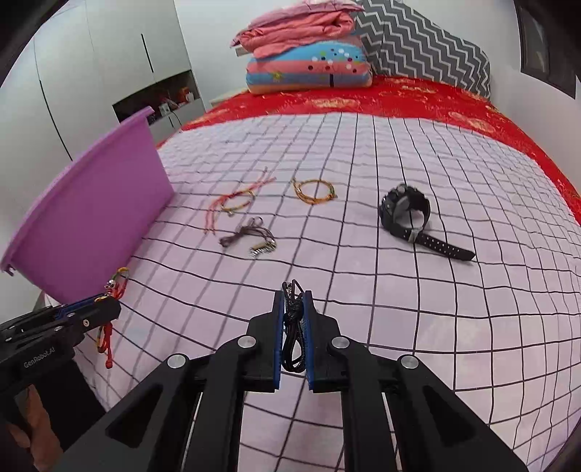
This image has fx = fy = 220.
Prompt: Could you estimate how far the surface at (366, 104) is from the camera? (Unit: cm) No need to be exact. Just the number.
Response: 66

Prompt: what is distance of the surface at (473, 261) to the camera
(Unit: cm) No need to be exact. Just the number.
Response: 21

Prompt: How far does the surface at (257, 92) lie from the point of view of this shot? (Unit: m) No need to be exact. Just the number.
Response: 0.98

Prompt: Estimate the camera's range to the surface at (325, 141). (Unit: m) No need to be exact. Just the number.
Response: 0.45

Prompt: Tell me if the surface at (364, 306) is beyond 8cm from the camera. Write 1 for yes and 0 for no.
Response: 1

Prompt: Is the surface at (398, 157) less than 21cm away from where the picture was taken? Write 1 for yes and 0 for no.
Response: 0

